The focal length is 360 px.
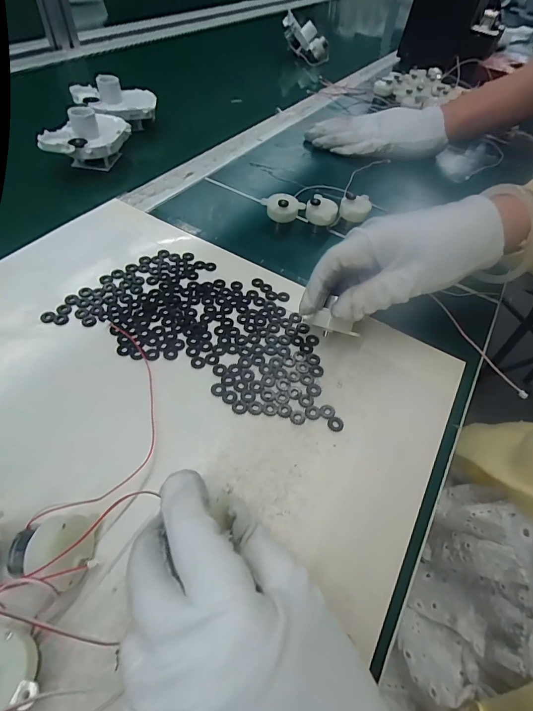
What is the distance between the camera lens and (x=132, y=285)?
0.311 meters

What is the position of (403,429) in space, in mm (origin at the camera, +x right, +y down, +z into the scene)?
(95, 51, 250)

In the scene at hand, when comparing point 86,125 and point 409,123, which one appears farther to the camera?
point 409,123

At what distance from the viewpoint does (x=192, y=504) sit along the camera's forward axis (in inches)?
6.50

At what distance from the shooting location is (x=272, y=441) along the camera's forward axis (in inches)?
9.37

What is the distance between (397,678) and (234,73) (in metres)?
1.065

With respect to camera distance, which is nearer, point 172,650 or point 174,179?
point 172,650

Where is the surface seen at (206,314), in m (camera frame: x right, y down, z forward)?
(-0.050, -0.034, 0.299)

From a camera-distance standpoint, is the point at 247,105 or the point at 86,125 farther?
the point at 247,105

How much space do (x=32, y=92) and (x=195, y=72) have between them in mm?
345

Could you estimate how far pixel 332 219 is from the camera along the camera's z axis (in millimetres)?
361

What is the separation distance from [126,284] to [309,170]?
297 millimetres

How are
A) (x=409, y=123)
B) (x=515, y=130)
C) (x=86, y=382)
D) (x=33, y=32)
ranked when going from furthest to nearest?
(x=33, y=32) > (x=515, y=130) > (x=409, y=123) > (x=86, y=382)

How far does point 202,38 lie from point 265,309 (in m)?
0.812

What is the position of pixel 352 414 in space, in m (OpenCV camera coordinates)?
(0.060, 0.041, 0.252)

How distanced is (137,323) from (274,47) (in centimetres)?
80.9

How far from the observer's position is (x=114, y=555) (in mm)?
191

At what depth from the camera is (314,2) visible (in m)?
1.184

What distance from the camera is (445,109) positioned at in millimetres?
488

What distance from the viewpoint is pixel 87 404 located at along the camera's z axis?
24.5 cm

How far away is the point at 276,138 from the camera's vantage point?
0.509 m

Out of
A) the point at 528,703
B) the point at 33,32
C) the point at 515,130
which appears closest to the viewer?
the point at 528,703

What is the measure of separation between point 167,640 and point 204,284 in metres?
0.251
